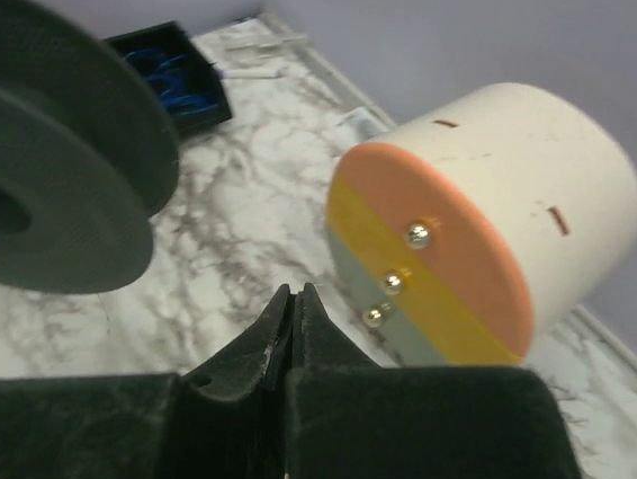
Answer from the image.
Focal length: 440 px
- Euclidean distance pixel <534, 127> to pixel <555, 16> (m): 0.163
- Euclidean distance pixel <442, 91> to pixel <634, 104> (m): 0.238
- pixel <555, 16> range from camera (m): 0.427
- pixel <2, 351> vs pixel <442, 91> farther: pixel <442, 91>
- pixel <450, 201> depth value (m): 0.302
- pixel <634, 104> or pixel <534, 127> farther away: pixel <634, 104>
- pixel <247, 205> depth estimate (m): 0.592
